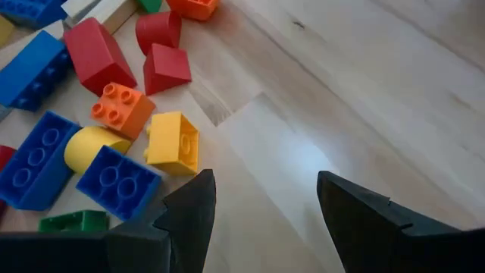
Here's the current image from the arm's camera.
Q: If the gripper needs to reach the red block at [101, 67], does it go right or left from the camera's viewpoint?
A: left
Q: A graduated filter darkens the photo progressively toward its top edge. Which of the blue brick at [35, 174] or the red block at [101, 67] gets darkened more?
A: the red block
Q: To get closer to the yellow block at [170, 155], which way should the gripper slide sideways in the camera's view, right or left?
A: left
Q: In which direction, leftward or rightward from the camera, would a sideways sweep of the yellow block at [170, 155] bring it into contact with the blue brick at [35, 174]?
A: leftward
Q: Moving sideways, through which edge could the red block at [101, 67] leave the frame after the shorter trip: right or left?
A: left
